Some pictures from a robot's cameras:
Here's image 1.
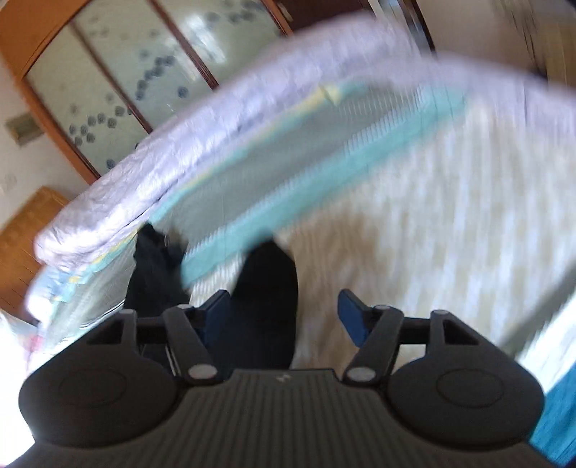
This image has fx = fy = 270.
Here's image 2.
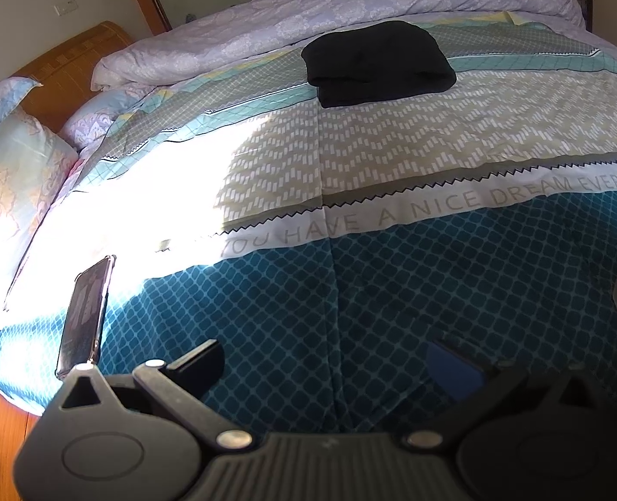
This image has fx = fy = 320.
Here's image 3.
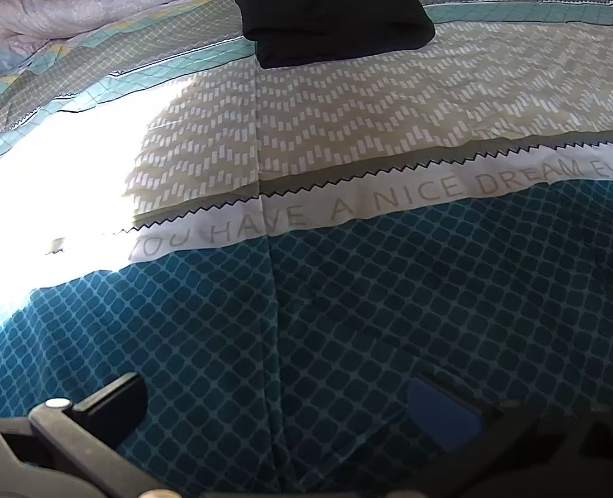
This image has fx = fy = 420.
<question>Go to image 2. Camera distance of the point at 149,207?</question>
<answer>~41.3cm</answer>
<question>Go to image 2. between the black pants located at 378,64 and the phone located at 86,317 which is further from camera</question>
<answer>the black pants</answer>
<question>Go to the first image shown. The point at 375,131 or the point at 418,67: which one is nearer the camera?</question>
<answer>the point at 375,131</answer>
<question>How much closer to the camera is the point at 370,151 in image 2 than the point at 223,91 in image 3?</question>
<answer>8.8cm</answer>
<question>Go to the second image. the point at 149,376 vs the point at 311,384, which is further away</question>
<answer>the point at 311,384</answer>
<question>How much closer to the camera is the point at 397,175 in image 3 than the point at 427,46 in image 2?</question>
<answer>11.7cm</answer>
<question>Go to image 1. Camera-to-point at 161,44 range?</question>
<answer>~151.6cm</answer>
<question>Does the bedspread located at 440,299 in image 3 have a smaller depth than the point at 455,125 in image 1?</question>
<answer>yes</answer>
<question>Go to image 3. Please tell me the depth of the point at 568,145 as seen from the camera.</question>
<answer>~28.0cm</answer>
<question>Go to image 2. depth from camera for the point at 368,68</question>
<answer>~41.6cm</answer>
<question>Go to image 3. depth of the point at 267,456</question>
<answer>~17.1cm</answer>
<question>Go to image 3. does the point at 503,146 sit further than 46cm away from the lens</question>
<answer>no</answer>
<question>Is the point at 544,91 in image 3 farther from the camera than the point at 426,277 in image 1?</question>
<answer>yes</answer>
